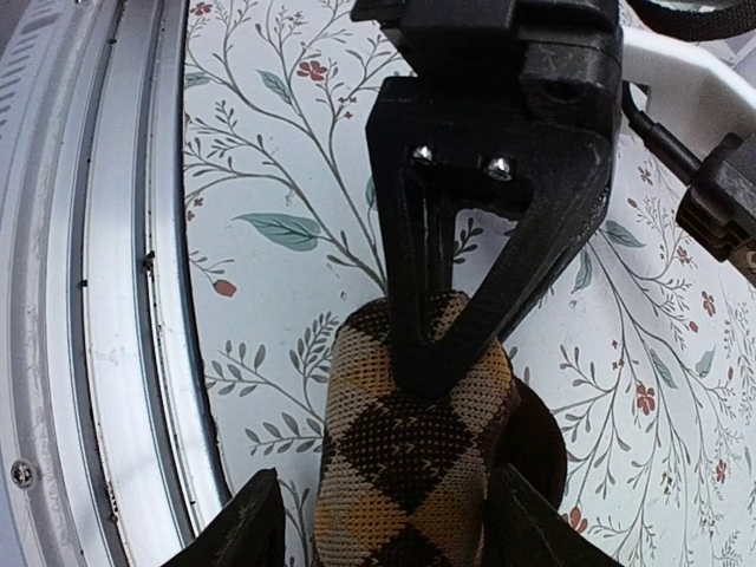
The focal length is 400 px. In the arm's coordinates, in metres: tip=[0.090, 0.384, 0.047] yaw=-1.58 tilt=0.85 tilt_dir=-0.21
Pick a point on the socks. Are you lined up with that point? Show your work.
Socks: pixel (409, 467)
Spot straight below the gripper: (385, 486)
Error right in the picture ~ 0.004 m
Error up in the picture ~ 0.005 m
Picture right, in the arm's axes = (cos(yaw), sin(yaw)) = (cos(-1.58), sin(-1.58)) = (-0.009, -1.000)
Picture up, in the arm's axes = (-sin(yaw), cos(yaw)) = (1.000, -0.009)
Move = error right * picture right + error up * picture up = 0.004 * (-0.009, -1.000) + 0.005 * (1.000, -0.009) = (0.005, -0.004) m
Target = tip + move = (0.090, 0.384) + (0.005, -0.004) = (0.095, 0.380) m
Length of the move = sqrt(0.005**2 + (-0.004)**2) = 0.006 m
Lined up (within 0.02 m)? 0.006 < 0.02, so yes
